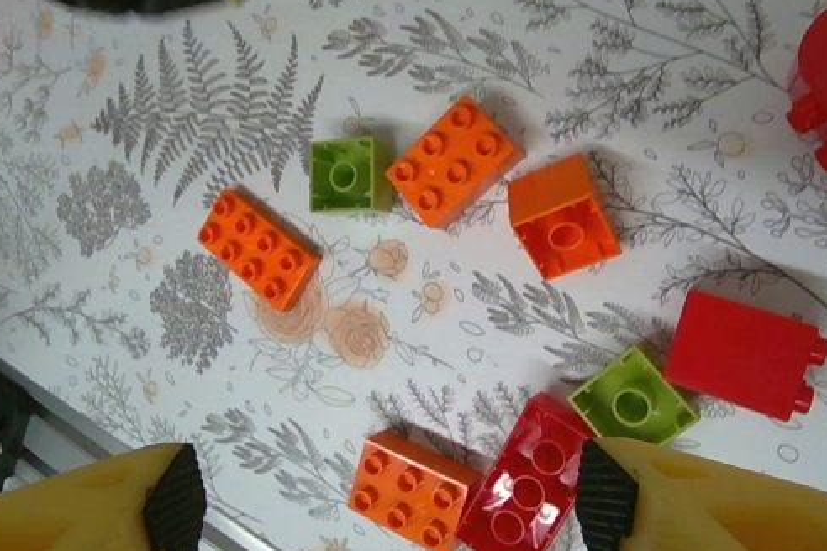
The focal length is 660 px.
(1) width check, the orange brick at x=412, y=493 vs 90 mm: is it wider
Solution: Nope
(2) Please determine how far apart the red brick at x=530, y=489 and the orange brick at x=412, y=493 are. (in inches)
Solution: About 1.9 in
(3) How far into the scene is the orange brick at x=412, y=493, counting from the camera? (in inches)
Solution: About 10.5 in
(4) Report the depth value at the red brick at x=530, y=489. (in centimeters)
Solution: About 24.4 cm
